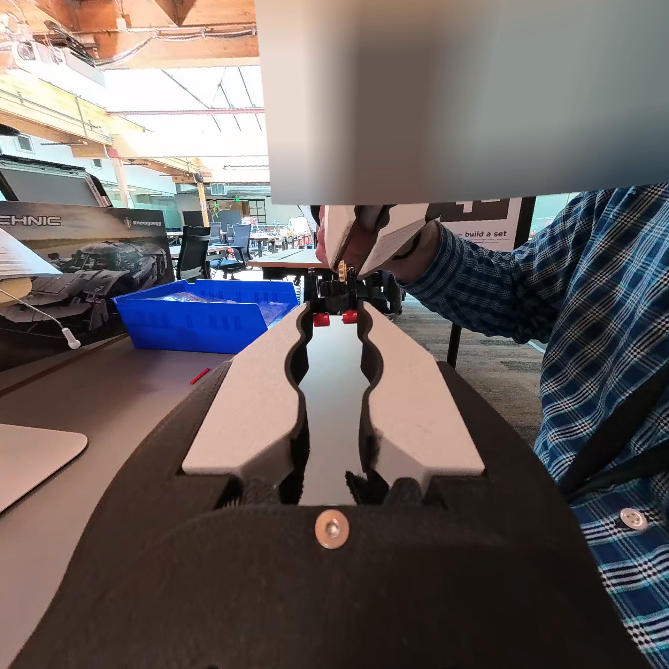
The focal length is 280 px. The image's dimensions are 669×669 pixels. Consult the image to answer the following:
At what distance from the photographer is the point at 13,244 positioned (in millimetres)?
335

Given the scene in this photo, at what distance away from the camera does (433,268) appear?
0.314 m

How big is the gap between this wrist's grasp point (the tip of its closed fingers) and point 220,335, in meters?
0.413

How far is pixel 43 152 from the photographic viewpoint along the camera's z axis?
493.8 centimetres

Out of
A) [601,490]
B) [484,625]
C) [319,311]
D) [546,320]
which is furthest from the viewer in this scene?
[546,320]

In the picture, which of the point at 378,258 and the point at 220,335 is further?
the point at 220,335

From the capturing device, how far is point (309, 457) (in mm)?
292

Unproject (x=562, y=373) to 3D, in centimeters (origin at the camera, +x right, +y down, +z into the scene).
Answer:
(19.2, 3.3, 23.6)

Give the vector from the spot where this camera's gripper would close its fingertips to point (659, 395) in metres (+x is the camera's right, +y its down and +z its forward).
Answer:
(0.180, 0.049, 0.003)

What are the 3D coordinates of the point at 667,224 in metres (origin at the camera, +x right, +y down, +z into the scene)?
(0.213, -0.070, 0.179)

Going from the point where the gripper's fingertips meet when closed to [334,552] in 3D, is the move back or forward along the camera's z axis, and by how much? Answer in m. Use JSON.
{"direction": "back", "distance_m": 0.105}

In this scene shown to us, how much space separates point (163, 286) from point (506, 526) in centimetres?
72.4

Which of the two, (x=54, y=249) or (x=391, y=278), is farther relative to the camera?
(x=391, y=278)

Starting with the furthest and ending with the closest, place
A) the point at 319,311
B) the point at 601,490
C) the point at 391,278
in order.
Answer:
the point at 391,278, the point at 601,490, the point at 319,311

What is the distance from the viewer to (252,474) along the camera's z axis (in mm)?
63

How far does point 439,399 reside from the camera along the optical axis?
0.261 feet

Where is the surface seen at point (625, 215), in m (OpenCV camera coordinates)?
(0.219, -0.090, 0.211)

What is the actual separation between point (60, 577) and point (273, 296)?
55.2 cm

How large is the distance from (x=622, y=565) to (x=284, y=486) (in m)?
0.225

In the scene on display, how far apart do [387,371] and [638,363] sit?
0.191 meters

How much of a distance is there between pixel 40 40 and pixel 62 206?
4.830 m

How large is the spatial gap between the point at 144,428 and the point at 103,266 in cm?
42.4

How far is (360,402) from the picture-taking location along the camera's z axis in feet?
1.252

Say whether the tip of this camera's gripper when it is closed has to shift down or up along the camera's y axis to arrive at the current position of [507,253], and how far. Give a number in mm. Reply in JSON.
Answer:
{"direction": "up", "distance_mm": 94}

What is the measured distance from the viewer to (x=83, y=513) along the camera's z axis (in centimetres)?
23.3

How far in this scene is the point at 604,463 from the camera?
0.172 m
